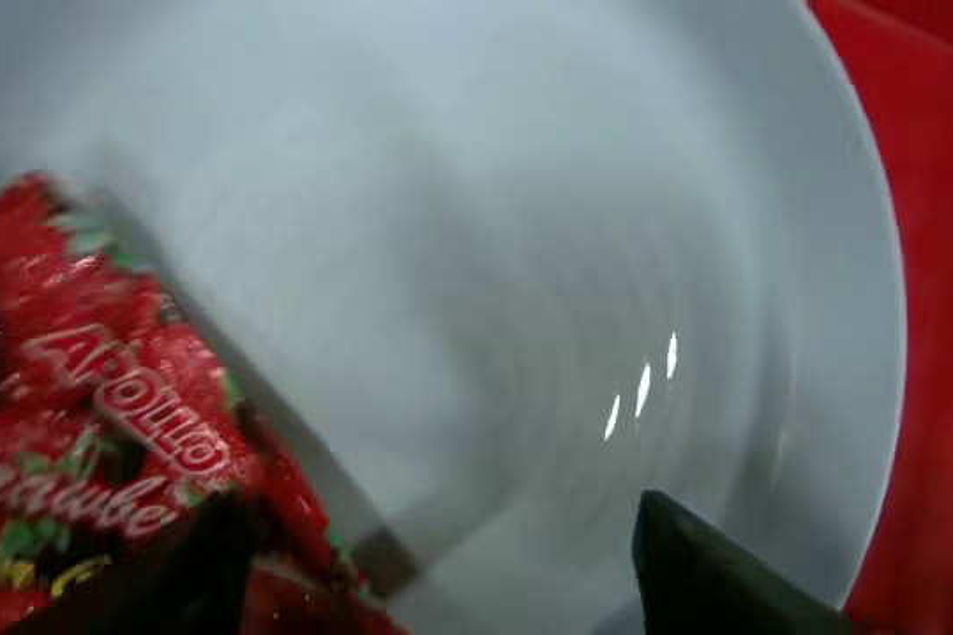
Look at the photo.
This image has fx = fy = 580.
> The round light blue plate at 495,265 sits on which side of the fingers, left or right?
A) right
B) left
A
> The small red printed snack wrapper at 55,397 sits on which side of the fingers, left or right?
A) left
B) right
A
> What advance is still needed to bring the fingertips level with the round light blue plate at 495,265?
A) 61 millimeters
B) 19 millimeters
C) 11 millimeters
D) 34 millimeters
D
